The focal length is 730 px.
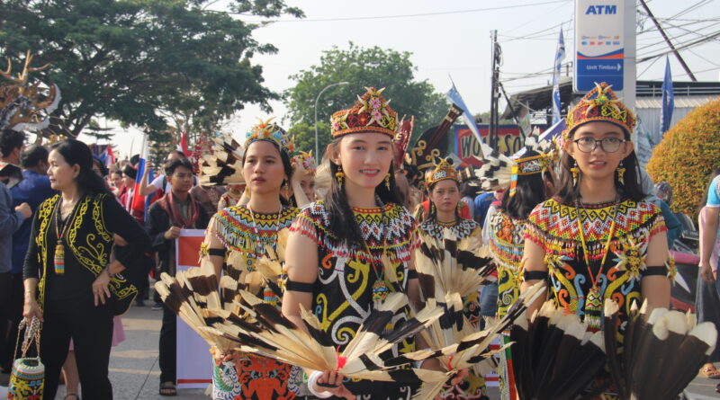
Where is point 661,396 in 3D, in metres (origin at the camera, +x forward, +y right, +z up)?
(2.80, 1.16, -0.76)

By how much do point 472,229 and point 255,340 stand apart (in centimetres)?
401

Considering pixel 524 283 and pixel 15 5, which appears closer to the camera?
pixel 524 283

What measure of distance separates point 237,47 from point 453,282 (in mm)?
26698

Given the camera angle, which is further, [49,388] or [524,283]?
[49,388]

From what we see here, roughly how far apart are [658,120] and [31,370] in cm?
2958

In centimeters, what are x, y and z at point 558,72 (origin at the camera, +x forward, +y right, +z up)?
(2769, 756, 487)

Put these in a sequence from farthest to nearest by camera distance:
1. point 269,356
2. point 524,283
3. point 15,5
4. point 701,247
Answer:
point 15,5 > point 701,247 > point 524,283 > point 269,356

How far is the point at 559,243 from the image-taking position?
328 centimetres

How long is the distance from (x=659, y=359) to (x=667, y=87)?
70.2 feet

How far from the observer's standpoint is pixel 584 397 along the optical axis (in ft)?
10.1

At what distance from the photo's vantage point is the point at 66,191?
15.6ft

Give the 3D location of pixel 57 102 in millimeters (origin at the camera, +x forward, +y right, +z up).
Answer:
(12641, -5266, 1706)

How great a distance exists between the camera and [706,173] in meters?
11.4

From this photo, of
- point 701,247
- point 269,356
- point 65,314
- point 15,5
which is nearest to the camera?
point 269,356

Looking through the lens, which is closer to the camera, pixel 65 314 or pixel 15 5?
pixel 65 314

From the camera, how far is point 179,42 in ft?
91.2

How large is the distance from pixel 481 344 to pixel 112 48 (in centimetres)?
2606

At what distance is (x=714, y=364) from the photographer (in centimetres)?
775

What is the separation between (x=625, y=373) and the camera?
9.64 feet

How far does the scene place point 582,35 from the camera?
19.6 meters

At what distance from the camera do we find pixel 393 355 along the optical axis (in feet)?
9.60

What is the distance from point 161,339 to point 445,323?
3753 mm
